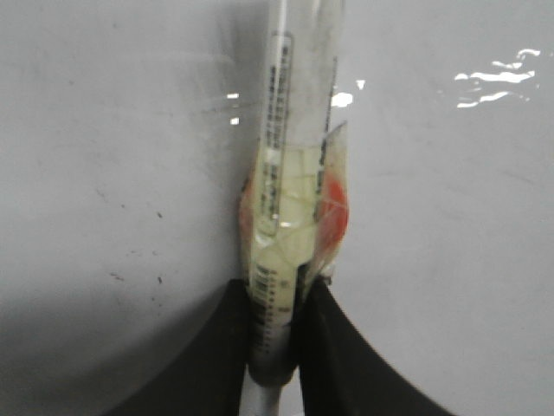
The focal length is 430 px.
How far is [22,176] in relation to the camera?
0.104 meters

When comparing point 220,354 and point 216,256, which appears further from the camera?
point 216,256

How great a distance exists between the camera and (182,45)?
10.3 cm

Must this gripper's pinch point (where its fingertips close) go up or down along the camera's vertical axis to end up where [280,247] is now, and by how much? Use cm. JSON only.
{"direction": "up", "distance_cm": 2.0}

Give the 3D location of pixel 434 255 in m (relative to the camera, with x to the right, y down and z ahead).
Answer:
(0.049, 0.020, 0.134)

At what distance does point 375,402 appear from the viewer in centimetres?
6.4

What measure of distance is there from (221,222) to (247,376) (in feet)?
0.133

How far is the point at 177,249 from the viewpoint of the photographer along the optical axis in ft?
0.379

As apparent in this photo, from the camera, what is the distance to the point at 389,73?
115mm

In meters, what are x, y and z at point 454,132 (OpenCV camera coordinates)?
(0.051, -0.017, 0.124)

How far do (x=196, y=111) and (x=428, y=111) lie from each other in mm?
64

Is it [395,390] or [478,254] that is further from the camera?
[478,254]

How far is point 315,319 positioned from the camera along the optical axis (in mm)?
92

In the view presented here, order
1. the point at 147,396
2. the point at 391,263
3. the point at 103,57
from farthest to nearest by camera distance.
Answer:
the point at 391,263, the point at 103,57, the point at 147,396

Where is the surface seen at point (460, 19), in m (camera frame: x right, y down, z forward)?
(0.049, -0.046, 0.115)

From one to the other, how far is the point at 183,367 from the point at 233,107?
6.3 cm

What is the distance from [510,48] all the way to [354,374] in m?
0.100

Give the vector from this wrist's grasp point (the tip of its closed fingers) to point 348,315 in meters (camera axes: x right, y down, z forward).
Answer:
(0.022, 0.006, 0.017)

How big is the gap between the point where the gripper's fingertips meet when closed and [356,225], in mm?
34

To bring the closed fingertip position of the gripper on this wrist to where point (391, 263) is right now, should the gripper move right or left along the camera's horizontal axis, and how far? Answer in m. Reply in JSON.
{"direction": "right", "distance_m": 0.036}

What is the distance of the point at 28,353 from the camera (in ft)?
0.381

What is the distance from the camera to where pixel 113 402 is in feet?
0.412

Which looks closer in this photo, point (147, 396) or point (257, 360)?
point (147, 396)

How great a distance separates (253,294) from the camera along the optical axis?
100 mm

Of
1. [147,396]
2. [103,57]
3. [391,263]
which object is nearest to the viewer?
[147,396]

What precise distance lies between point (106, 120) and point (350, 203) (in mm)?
68

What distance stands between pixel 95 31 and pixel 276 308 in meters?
0.076
